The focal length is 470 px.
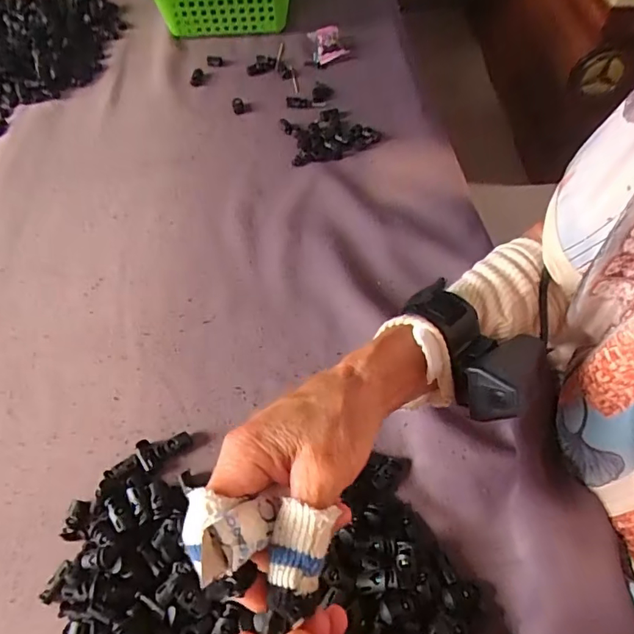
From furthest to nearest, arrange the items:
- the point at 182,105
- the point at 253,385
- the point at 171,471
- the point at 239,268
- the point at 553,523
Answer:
the point at 182,105
the point at 239,268
the point at 253,385
the point at 171,471
the point at 553,523

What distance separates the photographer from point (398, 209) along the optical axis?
0.511 metres

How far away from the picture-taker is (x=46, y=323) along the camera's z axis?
0.445 meters

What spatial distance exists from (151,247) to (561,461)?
0.415m

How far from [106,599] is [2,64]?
0.651 metres

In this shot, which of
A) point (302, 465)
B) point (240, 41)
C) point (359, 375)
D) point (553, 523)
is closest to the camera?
point (302, 465)

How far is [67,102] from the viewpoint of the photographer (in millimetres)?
615

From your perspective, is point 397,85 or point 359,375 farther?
point 397,85

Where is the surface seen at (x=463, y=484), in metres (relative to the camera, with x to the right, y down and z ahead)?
(0.107, 0.123, 0.346)

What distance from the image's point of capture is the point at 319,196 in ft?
1.665

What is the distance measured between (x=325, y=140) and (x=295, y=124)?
5.0 centimetres

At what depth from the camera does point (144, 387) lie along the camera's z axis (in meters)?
0.407

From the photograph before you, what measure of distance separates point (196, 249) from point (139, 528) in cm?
26.9

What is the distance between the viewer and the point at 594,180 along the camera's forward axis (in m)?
0.290

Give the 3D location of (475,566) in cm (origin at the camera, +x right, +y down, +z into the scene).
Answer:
(11.1, 17.6, 33.3)

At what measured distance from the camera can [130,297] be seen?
45.3cm

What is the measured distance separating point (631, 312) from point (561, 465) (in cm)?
11.5

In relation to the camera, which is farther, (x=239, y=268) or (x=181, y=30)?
(x=181, y=30)

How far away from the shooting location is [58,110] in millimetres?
601

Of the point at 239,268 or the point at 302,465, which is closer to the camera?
the point at 302,465

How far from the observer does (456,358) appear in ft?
0.937

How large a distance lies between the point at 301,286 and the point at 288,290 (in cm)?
1.2

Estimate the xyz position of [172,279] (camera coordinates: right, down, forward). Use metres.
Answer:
(-0.143, -0.037, 0.465)
